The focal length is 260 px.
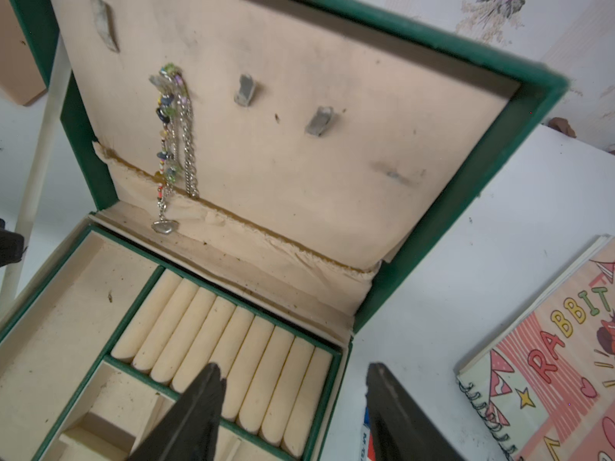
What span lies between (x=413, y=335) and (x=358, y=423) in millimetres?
91

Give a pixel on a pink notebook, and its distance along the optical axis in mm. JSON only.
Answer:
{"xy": [566, 360], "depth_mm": 269}

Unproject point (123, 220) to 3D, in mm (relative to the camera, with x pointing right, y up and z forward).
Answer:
(-149, 8, 199)

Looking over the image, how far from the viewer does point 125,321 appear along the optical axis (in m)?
0.172

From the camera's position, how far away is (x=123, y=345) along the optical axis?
0.547 ft

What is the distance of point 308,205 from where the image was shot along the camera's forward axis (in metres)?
0.161

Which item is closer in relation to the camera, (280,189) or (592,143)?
(280,189)

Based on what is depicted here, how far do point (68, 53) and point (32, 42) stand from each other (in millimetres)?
15

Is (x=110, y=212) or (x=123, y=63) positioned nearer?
(x=123, y=63)

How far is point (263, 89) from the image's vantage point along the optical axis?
125 mm

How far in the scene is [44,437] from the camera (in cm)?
14.8

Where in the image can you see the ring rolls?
(198, 319)

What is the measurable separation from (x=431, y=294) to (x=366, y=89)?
0.229 m

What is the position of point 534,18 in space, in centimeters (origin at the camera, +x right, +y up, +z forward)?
(29.3, 25.8, 35.6)

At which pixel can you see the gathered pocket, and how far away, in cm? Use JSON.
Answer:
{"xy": [278, 240], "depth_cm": 18.1}

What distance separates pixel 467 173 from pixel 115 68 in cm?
18.7

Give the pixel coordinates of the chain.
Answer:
(175,140)

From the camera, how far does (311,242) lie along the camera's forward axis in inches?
7.08

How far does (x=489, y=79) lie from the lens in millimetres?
99

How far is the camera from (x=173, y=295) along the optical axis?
18.6 centimetres

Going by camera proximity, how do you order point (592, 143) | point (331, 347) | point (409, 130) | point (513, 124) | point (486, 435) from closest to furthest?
point (513, 124), point (409, 130), point (331, 347), point (486, 435), point (592, 143)
